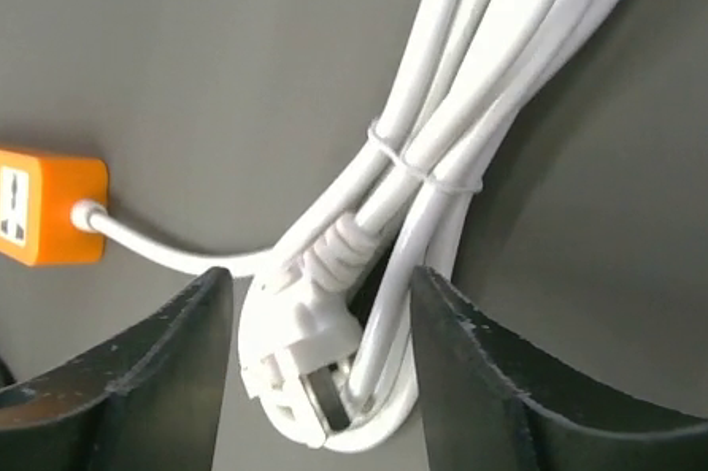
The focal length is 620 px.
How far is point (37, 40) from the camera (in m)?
0.35
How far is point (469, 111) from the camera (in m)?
0.13
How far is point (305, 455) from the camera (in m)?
0.20
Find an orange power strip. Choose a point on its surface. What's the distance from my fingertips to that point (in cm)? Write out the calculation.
Where the fingertips would meet: pixel (320, 278), depth ≈ 14.9 cm
Orange power strip: pixel (7, 197), depth ≈ 29.3 cm
Ahead = object depth − fingertip depth = 29.3 − 14.9 = 14.4 cm
Right of the fingertips ≈ -15.2 cm
Down from the fingertips ≈ -1.9 cm
Distance = √(ahead² + right² + down²) = √(14.4² + (-15.2)² + (-1.9)²) = 21.0 cm
